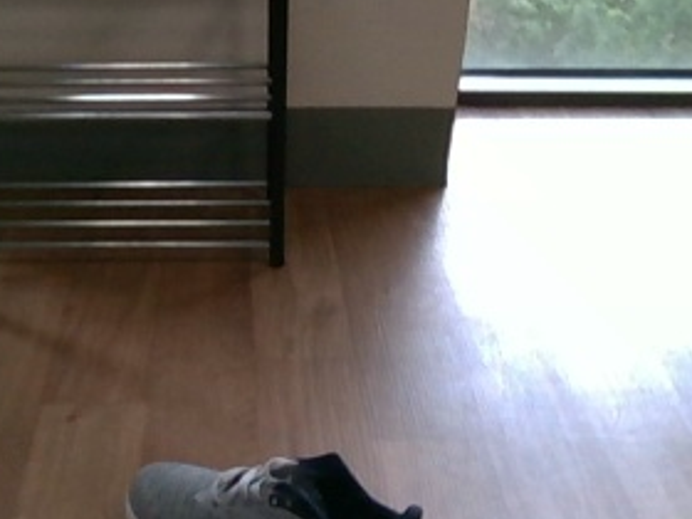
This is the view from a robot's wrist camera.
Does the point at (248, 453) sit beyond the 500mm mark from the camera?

yes

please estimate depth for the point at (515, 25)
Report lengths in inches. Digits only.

68.5

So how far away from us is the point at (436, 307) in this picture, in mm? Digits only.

1142

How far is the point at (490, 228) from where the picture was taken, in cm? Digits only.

134.1

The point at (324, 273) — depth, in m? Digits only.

1.206

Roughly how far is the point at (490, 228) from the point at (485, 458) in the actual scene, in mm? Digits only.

500

